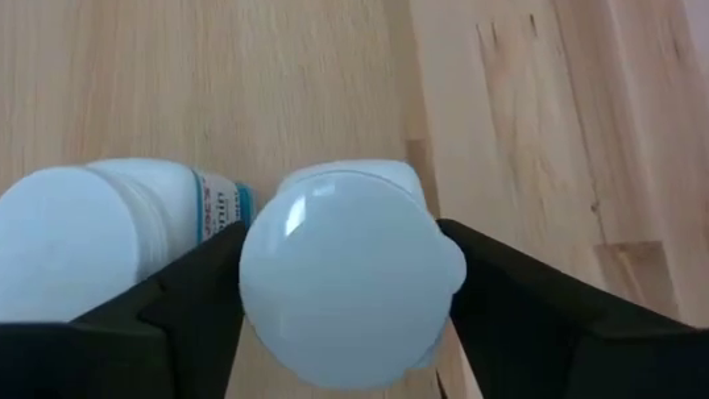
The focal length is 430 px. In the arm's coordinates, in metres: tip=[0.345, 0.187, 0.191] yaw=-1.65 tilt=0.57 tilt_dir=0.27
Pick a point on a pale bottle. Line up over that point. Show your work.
Pale bottle: pixel (340, 274)
Going straight down, the gripper lands at: (341, 240)
Offset right in the picture ≈ 0.004 m
Offset up in the picture ≈ -0.007 m
Picture right, in the arm's axes = (cos(yaw), sin(yaw)) = (cos(-1.65), sin(-1.65)) = (-0.079, -0.997)
Picture up, in the arm's axes = (-sin(yaw), cos(yaw)) = (0.997, -0.079)
Move = offset right · picture right + offset up · picture up = 0.004 · (-0.079, -0.997) + (-0.007) · (0.997, -0.079) = (-0.007, -0.003) m
Target = tip + move = (0.345, 0.187) + (-0.007, -0.003) = (0.338, 0.184) m
Length of the move = √((-0.007)² + (-0.003)²) = 0.008 m
Lined up already (within 0.02 m)? 0.008 < 0.02, so yes
